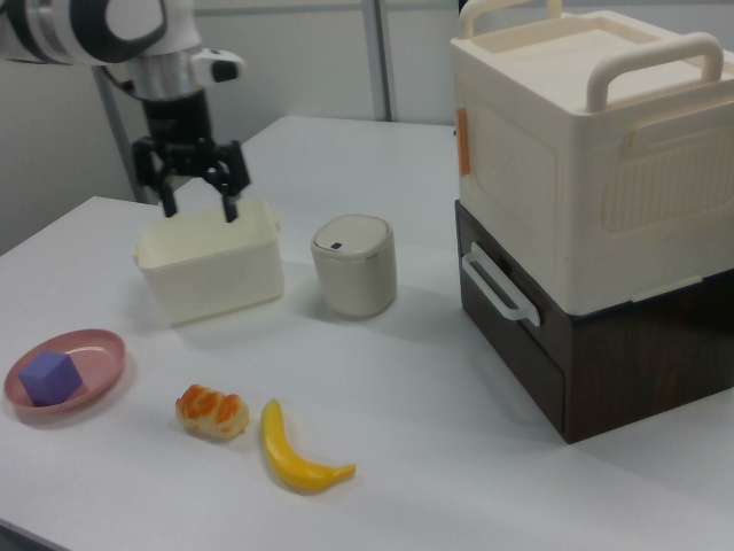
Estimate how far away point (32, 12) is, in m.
0.68
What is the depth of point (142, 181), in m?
0.90
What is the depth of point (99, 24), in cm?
67.0
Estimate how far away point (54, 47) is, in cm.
69.5
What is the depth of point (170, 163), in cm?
86.1
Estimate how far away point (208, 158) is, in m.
0.85
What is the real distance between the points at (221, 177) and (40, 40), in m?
0.26
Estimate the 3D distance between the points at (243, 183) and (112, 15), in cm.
25.2
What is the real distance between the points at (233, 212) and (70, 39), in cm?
28.3
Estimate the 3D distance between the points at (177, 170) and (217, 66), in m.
0.14
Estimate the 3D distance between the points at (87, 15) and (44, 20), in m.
0.05
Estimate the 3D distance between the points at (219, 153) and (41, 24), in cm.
23.2
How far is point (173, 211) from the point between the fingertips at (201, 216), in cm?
4.3
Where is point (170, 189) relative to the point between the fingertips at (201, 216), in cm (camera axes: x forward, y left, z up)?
0.3, 4.2, 3.5
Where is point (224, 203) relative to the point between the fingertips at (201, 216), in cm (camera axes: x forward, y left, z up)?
-3.7, -3.8, 1.3
